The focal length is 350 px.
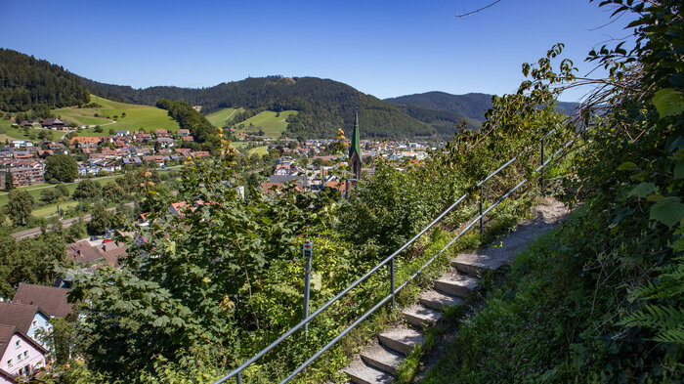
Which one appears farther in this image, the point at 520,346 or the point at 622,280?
the point at 520,346

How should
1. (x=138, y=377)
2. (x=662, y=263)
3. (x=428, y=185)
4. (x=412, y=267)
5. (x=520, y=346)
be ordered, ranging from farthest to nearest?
1. (x=428, y=185)
2. (x=412, y=267)
3. (x=138, y=377)
4. (x=520, y=346)
5. (x=662, y=263)

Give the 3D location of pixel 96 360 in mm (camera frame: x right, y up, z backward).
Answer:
(-2814, -1924, -4047)

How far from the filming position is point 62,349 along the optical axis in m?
7.46

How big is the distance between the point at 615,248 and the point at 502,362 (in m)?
1.29

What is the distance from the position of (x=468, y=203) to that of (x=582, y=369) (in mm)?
4231

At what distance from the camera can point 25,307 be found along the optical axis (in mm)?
26344

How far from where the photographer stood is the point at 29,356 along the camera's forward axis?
76.1 feet

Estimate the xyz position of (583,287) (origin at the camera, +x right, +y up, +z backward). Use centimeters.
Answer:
(197, -78, -288)

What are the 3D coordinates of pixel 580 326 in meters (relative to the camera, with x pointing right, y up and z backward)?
(1.76, -0.99, -2.60)

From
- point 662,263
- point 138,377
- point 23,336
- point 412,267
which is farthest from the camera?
point 23,336

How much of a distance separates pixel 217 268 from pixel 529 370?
336 centimetres

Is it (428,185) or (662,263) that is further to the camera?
(428,185)

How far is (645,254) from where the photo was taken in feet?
6.87

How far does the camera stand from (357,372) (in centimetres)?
388

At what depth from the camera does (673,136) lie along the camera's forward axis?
2.01 meters

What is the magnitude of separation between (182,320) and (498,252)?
4.12m

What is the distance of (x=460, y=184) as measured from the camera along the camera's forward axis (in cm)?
621

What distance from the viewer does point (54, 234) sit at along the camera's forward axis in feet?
157

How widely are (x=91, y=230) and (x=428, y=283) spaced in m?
72.6

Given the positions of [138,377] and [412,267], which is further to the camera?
[412,267]

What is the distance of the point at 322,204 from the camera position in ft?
18.0

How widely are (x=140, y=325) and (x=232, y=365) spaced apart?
125cm
